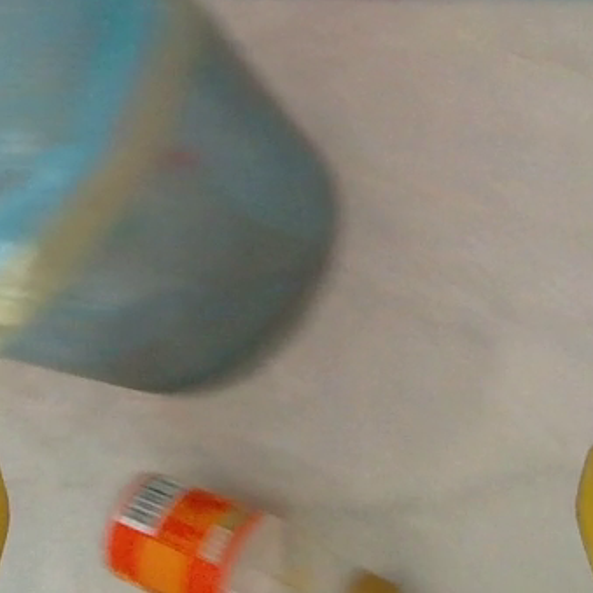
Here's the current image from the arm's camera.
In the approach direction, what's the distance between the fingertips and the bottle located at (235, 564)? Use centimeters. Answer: Roughly 15.4 centimeters ahead of the tips.
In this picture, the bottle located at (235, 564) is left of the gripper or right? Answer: The bottle located at (235, 564)? left.
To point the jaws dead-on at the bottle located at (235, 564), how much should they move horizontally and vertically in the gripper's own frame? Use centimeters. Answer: Move the gripper 2.3 centimeters left and 21.8 centimeters down.
